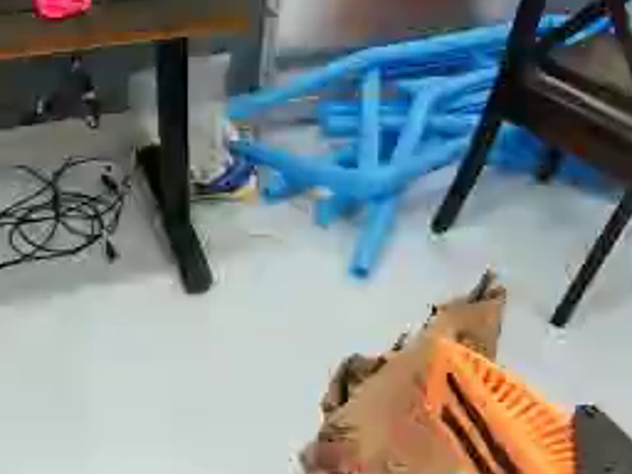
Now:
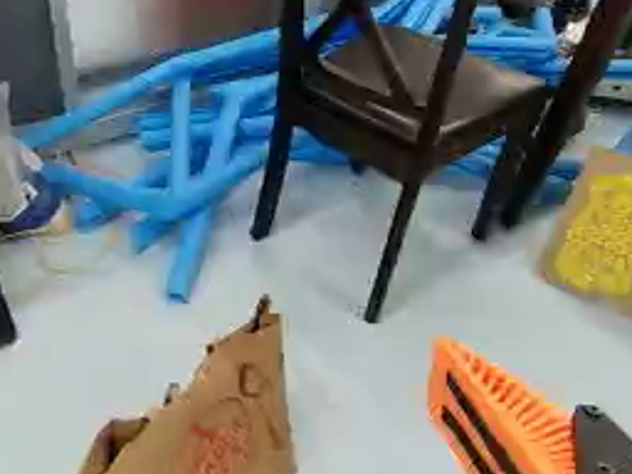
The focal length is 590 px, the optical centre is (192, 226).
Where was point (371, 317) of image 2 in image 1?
[560, 320]
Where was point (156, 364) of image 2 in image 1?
[341, 330]
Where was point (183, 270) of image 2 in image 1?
[368, 248]
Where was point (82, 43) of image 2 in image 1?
[282, 28]
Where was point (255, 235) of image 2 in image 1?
[437, 228]
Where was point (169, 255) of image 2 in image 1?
[352, 234]
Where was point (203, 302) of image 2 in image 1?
[380, 281]
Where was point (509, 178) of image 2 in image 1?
out of view
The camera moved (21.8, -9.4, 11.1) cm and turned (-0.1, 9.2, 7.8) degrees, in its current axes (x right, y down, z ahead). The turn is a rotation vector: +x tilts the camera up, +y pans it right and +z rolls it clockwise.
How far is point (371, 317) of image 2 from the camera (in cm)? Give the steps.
In image 1: (560, 320)
Lens distortion: small
With the camera's turn undone = (560, 320) rotated by (0.1, -9.2, -7.8) degrees = (448, 271)
Parallax in x = 448 - 371 = 77 px
Pixels from centre = 448 - 192 = 256 px
Depth = (focal length * move right - pixels from centre * move ahead) / parallax = (590 * 21.8 - 256 * 11.1) / 77 = (12862 - 2841.6) / 77 = 10020.4 / 77 = 130.1 cm
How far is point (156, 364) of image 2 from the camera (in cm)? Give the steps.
In image 1: (341, 330)
Lens distortion: small
With the camera's turn undone = (341, 330) rotated by (0.1, -9.2, -7.8) degrees = (256, 312)
Parallax in x = 256 - 156 = 100 px
Pixels from centre = 256 - 192 = 64 px
Depth = (focal length * move right - pixels from centre * move ahead) / parallax = (590 * 21.8 - 64 * 11.1) / 100 = (12862 - 710.4) / 100 = 12151.6 / 100 = 121.5 cm
